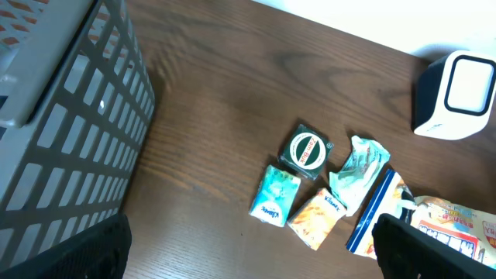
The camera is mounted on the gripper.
Question: How far in front of the end effector tip, along its axis, is the grey basket located at (62,140)? Roughly is fine.
Answer: About 3 inches

Question: Which way is the grey basket located at (62,140) from the fingertips, left or right, and how far? Roughly is fine.
Answer: 5 inches to the left

